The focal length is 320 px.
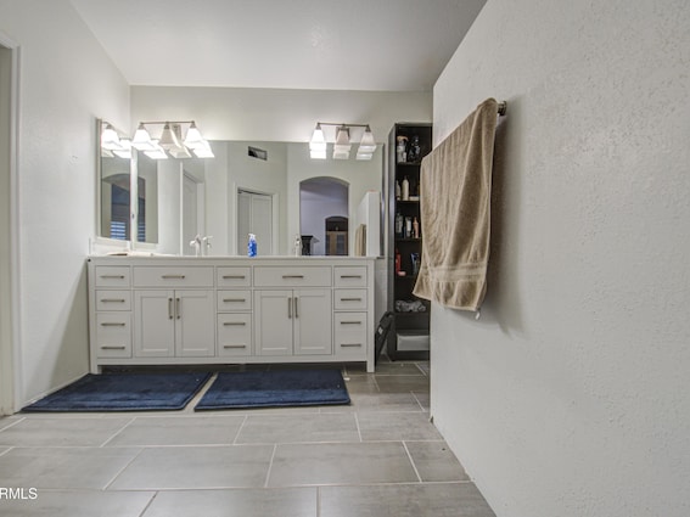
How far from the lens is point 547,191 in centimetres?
83

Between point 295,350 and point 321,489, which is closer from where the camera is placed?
point 321,489

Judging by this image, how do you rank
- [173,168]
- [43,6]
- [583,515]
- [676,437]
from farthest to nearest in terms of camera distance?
1. [173,168]
2. [43,6]
3. [583,515]
4. [676,437]

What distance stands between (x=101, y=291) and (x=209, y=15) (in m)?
2.11

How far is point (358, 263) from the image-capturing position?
2531 millimetres

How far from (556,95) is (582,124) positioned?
14cm

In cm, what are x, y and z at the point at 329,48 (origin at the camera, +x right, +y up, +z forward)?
(-13, 163, 248)

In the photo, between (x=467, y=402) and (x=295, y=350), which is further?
(x=295, y=350)

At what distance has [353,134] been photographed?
305cm

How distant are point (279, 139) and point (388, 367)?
2288mm

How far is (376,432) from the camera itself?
159 cm

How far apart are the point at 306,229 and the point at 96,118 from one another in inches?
72.1

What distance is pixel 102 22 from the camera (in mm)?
2238

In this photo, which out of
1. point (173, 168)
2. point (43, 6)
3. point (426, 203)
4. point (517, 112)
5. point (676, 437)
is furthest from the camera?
point (173, 168)

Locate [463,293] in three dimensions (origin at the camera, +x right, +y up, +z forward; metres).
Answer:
(0.42, -0.13, 1.15)

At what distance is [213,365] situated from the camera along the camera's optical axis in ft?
8.47

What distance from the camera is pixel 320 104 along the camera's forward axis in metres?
3.01

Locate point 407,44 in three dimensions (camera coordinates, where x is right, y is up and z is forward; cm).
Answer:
(48, 165, 247)

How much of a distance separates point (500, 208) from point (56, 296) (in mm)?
2595

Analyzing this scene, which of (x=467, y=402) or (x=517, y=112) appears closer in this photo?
(x=517, y=112)

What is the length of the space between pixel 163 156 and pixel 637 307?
333 cm

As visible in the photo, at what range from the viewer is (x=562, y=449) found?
2.50 ft

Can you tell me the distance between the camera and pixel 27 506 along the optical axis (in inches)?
43.1
